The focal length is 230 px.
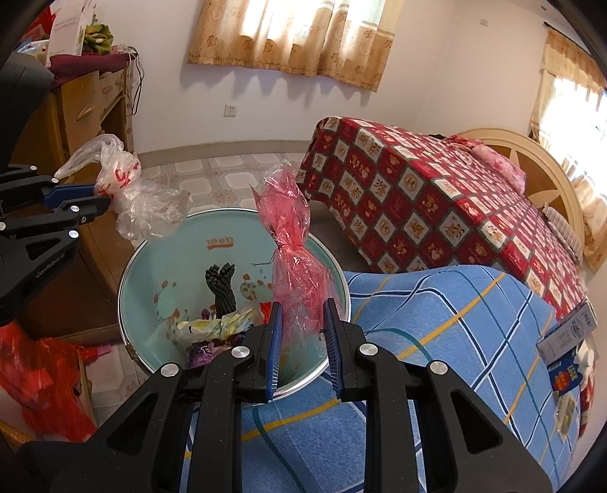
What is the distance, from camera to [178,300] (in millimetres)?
300

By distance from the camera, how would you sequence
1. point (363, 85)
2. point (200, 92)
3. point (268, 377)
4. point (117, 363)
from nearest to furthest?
point (268, 377)
point (117, 363)
point (200, 92)
point (363, 85)

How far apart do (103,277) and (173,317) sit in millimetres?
310

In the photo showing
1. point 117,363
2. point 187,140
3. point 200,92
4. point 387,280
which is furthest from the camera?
point 187,140

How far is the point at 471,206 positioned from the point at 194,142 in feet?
5.46

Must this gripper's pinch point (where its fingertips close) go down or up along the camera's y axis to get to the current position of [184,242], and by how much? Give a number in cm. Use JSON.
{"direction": "up", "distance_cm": 4.5}

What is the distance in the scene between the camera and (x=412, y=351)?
18.2 cm

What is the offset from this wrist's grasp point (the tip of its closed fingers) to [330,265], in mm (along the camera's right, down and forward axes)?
(32, -18, 126)

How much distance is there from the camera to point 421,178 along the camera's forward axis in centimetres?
63.2

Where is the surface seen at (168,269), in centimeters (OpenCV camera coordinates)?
(-16.5, 2.6, 26.0)

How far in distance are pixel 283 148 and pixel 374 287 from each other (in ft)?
5.74

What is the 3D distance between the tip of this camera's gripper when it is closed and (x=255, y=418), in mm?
122

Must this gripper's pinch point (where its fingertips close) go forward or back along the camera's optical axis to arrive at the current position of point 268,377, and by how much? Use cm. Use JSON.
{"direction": "back", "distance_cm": 6.2}

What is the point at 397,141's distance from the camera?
78.0 centimetres

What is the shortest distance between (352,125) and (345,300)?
0.82 m

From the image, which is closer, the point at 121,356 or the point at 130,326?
the point at 130,326

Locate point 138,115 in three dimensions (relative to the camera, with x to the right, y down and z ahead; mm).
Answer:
(-1026, -848, 1034)

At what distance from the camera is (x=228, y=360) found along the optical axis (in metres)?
0.07

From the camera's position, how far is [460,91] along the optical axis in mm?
1713

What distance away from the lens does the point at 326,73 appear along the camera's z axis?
1321mm

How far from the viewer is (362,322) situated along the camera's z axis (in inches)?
12.46

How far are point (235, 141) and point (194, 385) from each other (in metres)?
1.81

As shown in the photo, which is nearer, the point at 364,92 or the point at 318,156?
the point at 318,156

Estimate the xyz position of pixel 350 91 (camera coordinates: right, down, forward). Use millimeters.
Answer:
(436, -1377, 1675)

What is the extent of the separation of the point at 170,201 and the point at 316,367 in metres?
0.17

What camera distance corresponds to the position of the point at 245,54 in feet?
3.48

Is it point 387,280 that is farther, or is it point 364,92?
point 364,92
